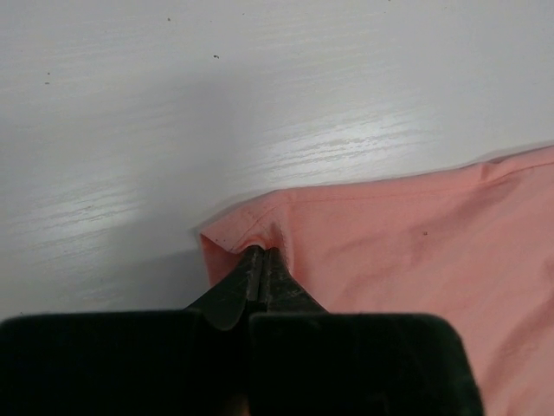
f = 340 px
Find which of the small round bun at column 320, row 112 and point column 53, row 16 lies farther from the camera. The camera can't see the small round bun from here.
